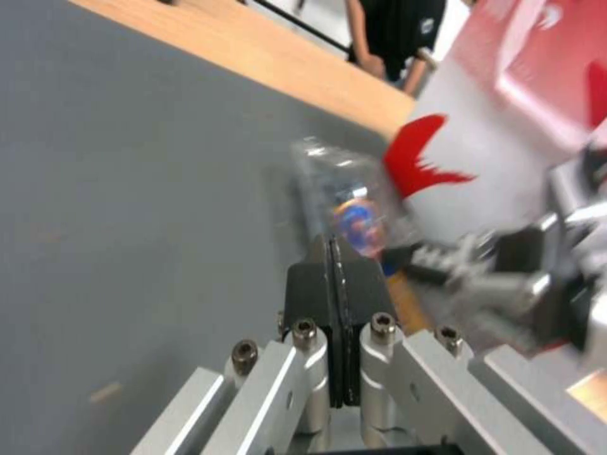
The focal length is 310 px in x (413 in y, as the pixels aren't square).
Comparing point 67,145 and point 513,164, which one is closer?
point 67,145

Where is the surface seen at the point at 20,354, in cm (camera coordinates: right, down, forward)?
(-12.9, 3.9, 13.7)

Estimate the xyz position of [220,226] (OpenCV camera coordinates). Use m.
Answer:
(-0.065, -0.005, 0.232)

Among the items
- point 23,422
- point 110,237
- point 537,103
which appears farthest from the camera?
point 537,103

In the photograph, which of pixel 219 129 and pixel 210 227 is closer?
pixel 210 227

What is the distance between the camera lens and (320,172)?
0.335m

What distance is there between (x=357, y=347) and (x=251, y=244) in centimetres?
14.7

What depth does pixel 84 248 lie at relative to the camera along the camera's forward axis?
0.575ft

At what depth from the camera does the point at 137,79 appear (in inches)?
11.17

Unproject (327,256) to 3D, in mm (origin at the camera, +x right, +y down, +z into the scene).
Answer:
(9, 7, 139)

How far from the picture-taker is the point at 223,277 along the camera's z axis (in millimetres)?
209

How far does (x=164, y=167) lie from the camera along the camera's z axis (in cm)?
23.9

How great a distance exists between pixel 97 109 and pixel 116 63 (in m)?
0.064

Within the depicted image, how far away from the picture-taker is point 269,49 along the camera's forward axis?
18.82 inches

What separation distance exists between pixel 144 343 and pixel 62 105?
0.535 feet

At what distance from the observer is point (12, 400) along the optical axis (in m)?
0.128

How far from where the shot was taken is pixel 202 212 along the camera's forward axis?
0.761ft

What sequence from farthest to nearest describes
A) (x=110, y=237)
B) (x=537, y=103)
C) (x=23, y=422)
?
1. (x=537, y=103)
2. (x=110, y=237)
3. (x=23, y=422)

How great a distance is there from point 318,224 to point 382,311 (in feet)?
0.593

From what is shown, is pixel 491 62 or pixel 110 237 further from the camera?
pixel 491 62

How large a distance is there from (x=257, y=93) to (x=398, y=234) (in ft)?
0.690

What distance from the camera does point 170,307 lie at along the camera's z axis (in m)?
0.180

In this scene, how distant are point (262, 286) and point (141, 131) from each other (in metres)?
0.141
